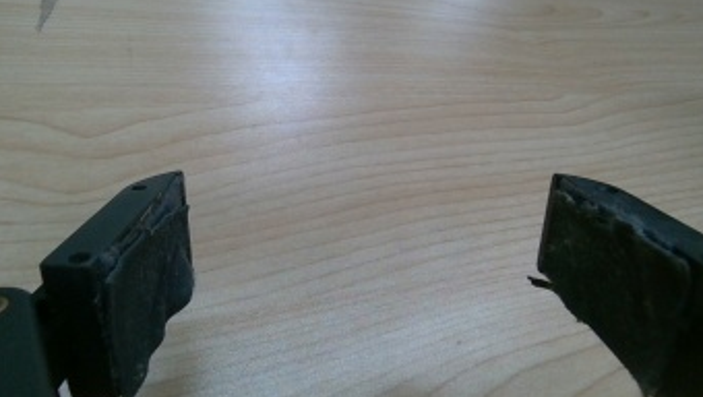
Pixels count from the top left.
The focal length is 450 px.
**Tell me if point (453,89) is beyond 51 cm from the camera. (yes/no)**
No.

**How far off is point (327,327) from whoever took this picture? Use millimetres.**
123 mm.

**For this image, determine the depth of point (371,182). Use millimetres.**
163 mm.

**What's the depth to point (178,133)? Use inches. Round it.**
6 in.

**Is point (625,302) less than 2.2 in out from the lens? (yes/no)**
No.

